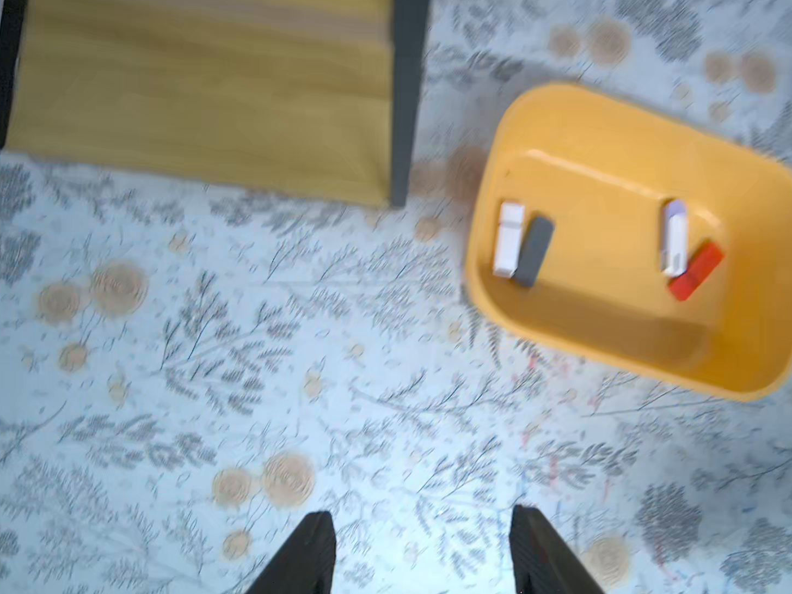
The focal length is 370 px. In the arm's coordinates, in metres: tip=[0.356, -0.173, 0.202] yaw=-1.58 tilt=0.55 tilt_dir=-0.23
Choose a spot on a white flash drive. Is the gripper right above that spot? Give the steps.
White flash drive: at (510, 229)
Spot straight below the gripper: (380, 402)
Error right in the picture ≈ 0.101 m
Error up in the picture ≈ 0.126 m
Picture right, in the arm's axes = (cos(yaw), sin(yaw)) = (cos(-1.58), sin(-1.58)) = (-0.009, -1.000)
Picture up, in the arm's axes = (-sin(yaw), cos(yaw)) = (1.000, -0.009)
Move = error right × picture right + error up × picture up = 0.101 × (-0.009, -1.000) + 0.126 × (1.000, -0.009) = (0.125, -0.102) m
Goal = tip + move = (0.356, -0.173) + (0.125, -0.102) = (0.481, -0.275) m
Distance to move = √(0.125² + (-0.102)²) = 0.161 m
Lined up (within 0.02 m)? 0.161 ≥ 0.02, so no
